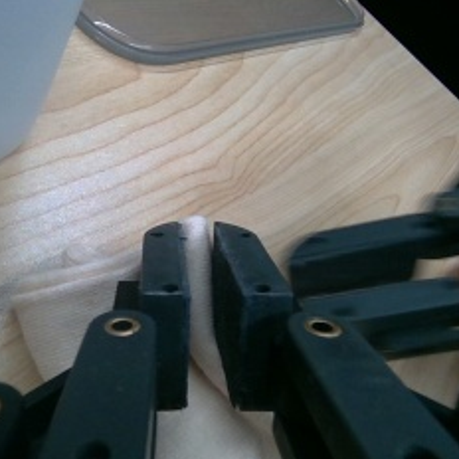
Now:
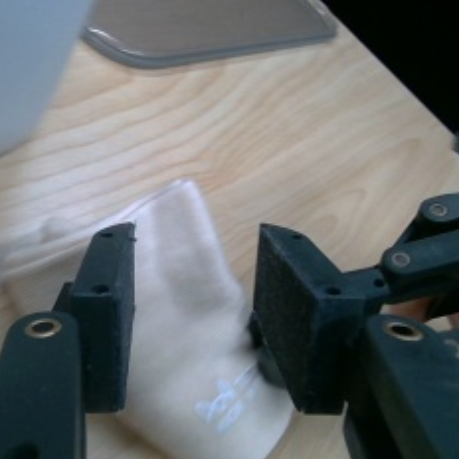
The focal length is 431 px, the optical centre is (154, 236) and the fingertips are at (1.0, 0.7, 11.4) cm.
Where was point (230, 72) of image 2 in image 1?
[249, 66]
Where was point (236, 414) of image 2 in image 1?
out of view
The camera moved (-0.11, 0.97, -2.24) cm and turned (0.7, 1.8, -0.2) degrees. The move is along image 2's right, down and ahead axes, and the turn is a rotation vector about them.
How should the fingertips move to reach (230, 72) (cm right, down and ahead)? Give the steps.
Match in image 1: (249, 66)
Lens distortion: small
Corrected for the turn = (249, 66) rotated by (-0.7, -1.8, 0.2) degrees = (235, 73)
Disparity in x = 235 - 230 = 5 px, too small to triangulate
Estimated depth ≈ 27.4 cm
Right of the camera = (x - centre x) × depth / focal length = (230 - 154) × 27.4 / 431 = 4.8 cm
Down from the camera = (y - centre y) × depth / focal length = (72 - 236) × 27.4 / 431 = -10.4 cm
From the fingertips = (right, down, depth) - fingertips = (4.8, -10.4, 27.4) - (1.0, 0.7, 11.4) = (3.8, -11.1, 16.0) cm
Between the fingers? no
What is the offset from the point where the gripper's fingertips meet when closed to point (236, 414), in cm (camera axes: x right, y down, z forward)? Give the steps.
Match in image 1: out of view, so can't triangulate
Estimated depth ≈ 9.7 cm
Right of the camera = (x - centre x) × depth / focal length = (236 - 154) × 9.7 / 431 = 1.8 cm
Down from the camera = (y - centre y) × depth / focal length = (414 - 236) × 9.7 / 431 = 4.0 cm
From the fingertips = (right, down, depth) - fingertips = (1.8, 4.0, 9.7) - (1.0, 0.7, 11.4) = (0.8, 3.3, -1.7) cm
Between the fingers? no
